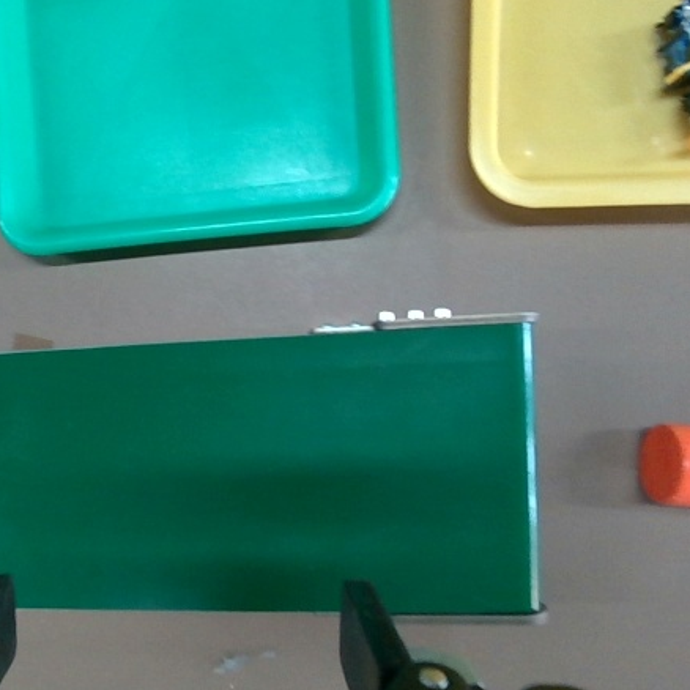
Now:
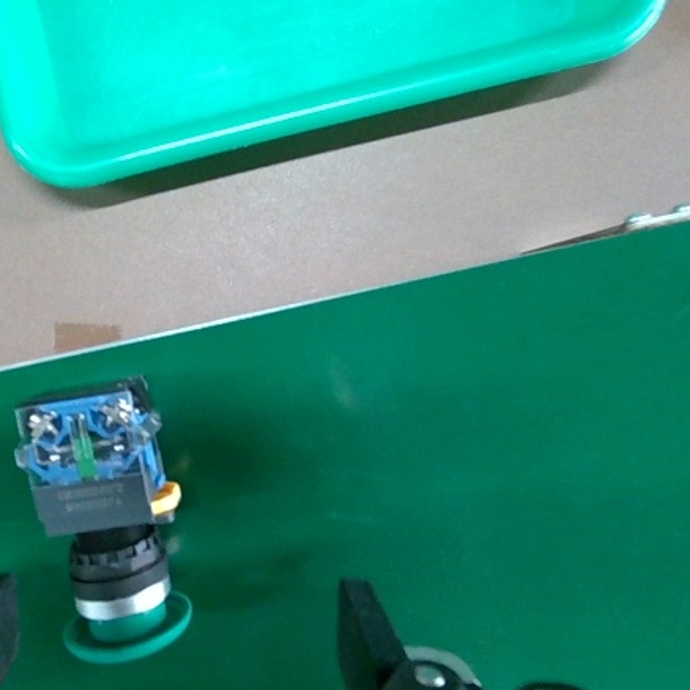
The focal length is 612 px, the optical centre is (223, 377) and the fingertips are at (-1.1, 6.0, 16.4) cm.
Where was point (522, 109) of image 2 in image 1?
[317, 243]
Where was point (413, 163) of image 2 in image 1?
[244, 266]
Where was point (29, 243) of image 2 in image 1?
[7, 282]
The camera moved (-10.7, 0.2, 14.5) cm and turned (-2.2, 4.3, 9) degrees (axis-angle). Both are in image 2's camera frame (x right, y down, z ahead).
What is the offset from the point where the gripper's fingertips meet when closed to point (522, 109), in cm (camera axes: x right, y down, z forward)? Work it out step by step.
Same point in image 1: (317, 243)
Lens distortion: small
With the camera's turn undone = (317, 243) rotated by (2.2, -4.3, -9) degrees = (247, 210)
Parallax in x = 247 - 522 = -275 px
Pixels from centre = 247 - 223 = 24 px
Depth = (focal length * move right - pixels from centre * move ahead) / parallax = (612 * (-10.7) - 24 * 14.5) / (-275) = (-6548.4 - 348) / (-275) = -6896.4 / (-275) = 25.1 cm
Right of the camera ~ 12.4 cm
Down from the camera ~ -11.2 cm
From the fingertips = (right, down, depth) - fingertips = (12.4, -11.2, 25.1) - (-1.1, 6.0, 16.4) = (13.5, -17.2, 8.7) cm
Between the fingers? no
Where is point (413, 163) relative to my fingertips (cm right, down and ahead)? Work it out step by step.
Same point in image 1: (244, 266)
Lens distortion: small
With the camera's turn undone = (244, 266) rotated by (2.2, -4.3, -9) degrees = (179, 243)
Parallax in x = 179 - 413 = -234 px
Pixels from centre = 179 - 223 = -44 px
Depth = (focal length * move right - pixels from centre * move ahead) / parallax = (612 * (-10.7) - (-44) * 14.5) / (-234) = (-6548.4 - (-638)) / (-234) = -5910.4 / (-234) = 25.3 cm
Right of the camera ~ 7.9 cm
Down from the camera ~ -9.0 cm
From the fingertips = (right, down, depth) - fingertips = (7.9, -9.0, 25.3) - (-1.1, 6.0, 16.4) = (9.0, -15.0, 8.9) cm
Between the fingers? no
